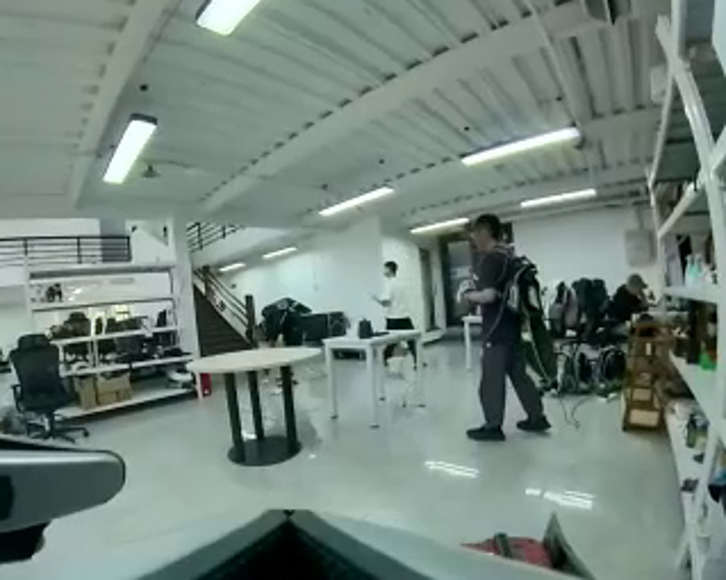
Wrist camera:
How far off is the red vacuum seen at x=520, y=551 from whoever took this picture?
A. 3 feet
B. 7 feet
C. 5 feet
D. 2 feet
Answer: D. 2 feet
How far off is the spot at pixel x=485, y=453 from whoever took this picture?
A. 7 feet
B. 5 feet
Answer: A. 7 feet
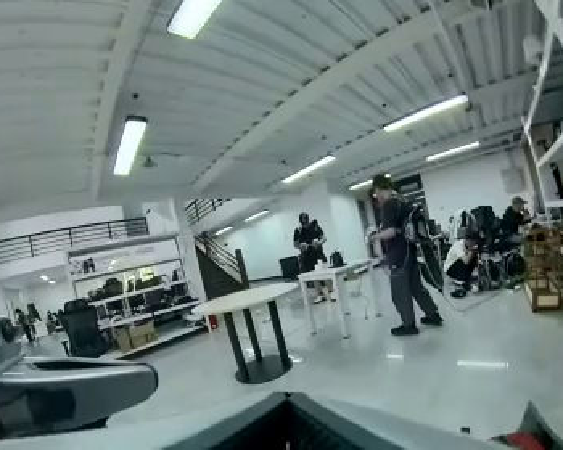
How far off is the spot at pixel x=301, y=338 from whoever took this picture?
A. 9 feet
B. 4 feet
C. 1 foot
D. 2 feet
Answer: A. 9 feet
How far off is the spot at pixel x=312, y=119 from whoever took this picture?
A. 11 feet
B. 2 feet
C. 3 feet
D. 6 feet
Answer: A. 11 feet
